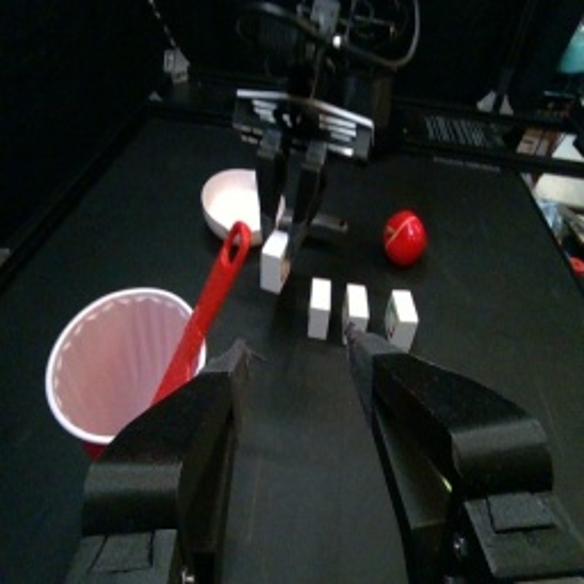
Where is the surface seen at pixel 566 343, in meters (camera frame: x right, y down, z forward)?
(0.324, 0.043, 0.419)

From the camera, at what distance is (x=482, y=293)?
0.462m

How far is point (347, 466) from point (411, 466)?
0.223m

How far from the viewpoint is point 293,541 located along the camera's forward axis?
0.283 meters

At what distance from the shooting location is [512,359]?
0.400 metres

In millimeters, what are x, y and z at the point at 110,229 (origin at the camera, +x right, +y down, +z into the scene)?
(-258, -69, 501)

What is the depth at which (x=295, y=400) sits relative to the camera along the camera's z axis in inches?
14.01

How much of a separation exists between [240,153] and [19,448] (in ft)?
1.537

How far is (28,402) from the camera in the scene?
0.342 m

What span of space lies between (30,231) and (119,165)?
180mm

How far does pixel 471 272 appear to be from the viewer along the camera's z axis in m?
0.484

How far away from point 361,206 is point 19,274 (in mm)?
473

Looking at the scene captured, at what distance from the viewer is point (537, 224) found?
0.563 meters

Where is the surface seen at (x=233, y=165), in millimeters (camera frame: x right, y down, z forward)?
(-104, -170, 624)

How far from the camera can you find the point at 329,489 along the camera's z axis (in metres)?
0.307

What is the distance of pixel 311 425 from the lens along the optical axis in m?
0.341

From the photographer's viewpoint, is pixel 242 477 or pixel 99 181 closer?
pixel 242 477

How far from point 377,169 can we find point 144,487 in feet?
2.047

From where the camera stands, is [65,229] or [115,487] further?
[65,229]

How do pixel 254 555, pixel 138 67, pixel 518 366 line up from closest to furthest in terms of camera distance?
pixel 254 555
pixel 518 366
pixel 138 67

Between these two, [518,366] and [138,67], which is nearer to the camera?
[518,366]

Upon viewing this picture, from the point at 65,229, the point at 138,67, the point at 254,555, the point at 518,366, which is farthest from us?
the point at 138,67

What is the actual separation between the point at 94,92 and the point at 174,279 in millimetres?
333
